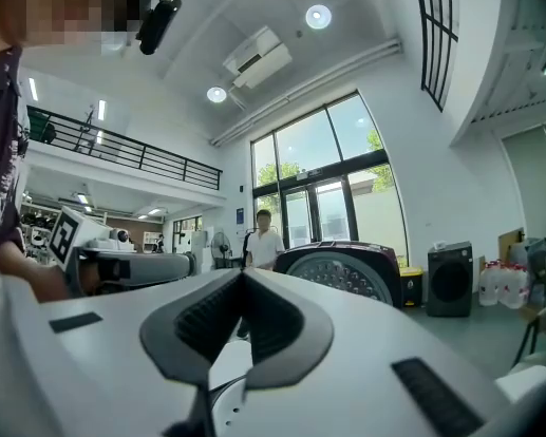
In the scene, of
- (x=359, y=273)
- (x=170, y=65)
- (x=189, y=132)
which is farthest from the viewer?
(x=189, y=132)

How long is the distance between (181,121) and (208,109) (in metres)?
1.287

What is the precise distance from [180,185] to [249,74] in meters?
3.506

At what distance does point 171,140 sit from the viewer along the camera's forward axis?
3.856m

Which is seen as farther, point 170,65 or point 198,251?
point 198,251

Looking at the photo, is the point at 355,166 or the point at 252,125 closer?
the point at 355,166

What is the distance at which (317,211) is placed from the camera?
3684 millimetres

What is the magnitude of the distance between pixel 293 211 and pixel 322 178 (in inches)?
42.24

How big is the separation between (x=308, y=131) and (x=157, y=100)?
4701 mm

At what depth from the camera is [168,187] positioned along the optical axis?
139.69 inches

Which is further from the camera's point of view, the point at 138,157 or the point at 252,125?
the point at 252,125

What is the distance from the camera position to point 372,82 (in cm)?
261.9

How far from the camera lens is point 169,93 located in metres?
3.461

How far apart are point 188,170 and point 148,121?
195.5 centimetres

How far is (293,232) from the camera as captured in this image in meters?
4.007

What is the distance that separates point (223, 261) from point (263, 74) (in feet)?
17.077

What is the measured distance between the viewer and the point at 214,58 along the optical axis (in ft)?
9.410

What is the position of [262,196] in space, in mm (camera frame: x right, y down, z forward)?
(-300, -625, 4589)

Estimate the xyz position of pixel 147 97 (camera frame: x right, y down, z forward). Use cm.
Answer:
(-366.8, -353.1, 296.1)

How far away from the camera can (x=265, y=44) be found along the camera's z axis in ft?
7.502

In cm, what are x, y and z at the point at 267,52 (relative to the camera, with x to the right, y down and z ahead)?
(4.6, -373.6, 247.1)

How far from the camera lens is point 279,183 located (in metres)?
4.222

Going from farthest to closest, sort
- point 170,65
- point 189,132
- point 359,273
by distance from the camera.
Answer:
point 189,132 → point 170,65 → point 359,273
